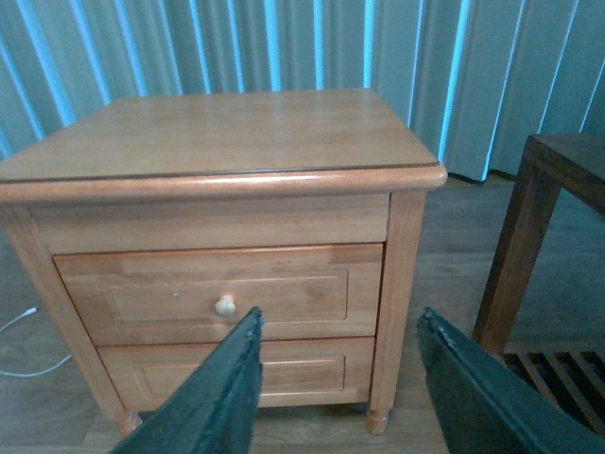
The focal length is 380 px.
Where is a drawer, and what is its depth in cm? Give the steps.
Position in the image: (137, 298)
Edges: (72, 301), (378, 290)
Size in the image = √((378 − 72)² + (301 − 290)²) = 306 px
True size ≈ 37.8 cm
Depth = focal length × true size / size in the image = 380 × 37.8 / 306 = 46.9 cm
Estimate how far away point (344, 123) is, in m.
0.524
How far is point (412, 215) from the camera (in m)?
0.408
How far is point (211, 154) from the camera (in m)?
0.421
